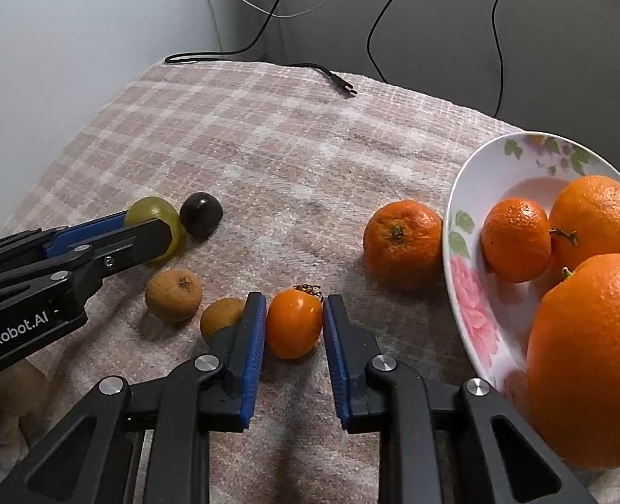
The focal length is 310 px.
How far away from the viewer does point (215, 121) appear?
0.702 ft

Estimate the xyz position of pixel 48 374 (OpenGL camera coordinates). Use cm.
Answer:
(-14.7, -7.6, -12.4)

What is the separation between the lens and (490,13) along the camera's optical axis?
0.29 metres

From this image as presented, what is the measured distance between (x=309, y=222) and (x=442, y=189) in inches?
3.21

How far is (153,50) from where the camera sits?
29.7 cm

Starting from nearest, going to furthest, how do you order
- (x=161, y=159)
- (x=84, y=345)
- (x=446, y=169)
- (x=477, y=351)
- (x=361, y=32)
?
(x=477, y=351), (x=84, y=345), (x=446, y=169), (x=161, y=159), (x=361, y=32)

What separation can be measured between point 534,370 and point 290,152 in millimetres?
176

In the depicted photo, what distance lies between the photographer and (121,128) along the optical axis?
0.23 metres

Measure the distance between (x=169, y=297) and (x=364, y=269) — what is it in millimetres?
93

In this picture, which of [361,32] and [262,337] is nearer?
[262,337]

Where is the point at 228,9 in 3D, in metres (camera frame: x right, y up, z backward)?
(-0.124, 0.382, -0.376)

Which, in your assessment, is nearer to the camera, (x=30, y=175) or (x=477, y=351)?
(x=477, y=351)

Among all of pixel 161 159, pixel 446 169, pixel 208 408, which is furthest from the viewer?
pixel 161 159

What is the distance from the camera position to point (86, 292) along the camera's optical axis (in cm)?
9.3

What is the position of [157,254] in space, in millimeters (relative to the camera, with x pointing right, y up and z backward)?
(-74, -2, -140)

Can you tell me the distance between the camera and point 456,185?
0.429ft

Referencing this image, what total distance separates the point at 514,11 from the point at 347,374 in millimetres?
490

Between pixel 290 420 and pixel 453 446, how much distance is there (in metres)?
0.07

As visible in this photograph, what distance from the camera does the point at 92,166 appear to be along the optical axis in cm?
20.5

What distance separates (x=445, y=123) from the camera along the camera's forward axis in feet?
0.66

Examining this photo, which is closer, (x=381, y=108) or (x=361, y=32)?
(x=381, y=108)

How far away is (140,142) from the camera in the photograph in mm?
212

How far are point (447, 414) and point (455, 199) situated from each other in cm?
9.3
